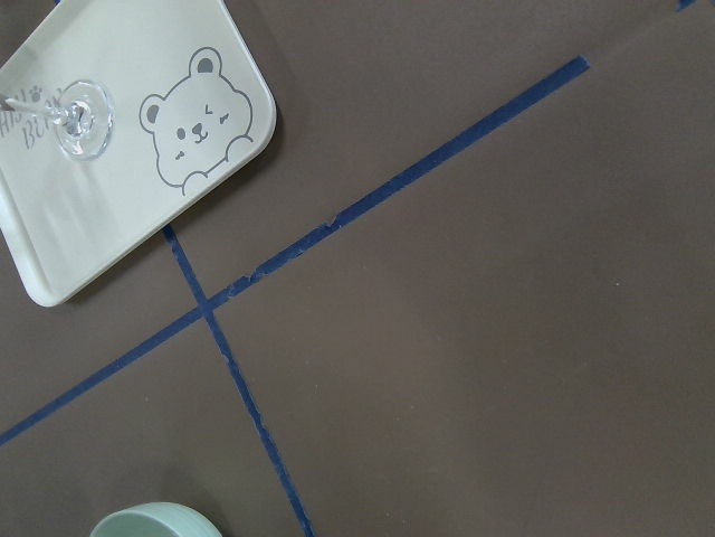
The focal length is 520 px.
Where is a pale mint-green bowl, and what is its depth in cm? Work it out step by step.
Pixel: (162, 519)
Edge pixels: (103, 519), (207, 519)
Apparent size = 207 - 103 = 104 px
Real size ≈ 8.0 cm
Distance = focal length * real size / apparent size = 520 * 8.0 / 104 = 40.0 cm
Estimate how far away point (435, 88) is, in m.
0.339
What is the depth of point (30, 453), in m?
0.516
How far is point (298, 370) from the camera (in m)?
0.390
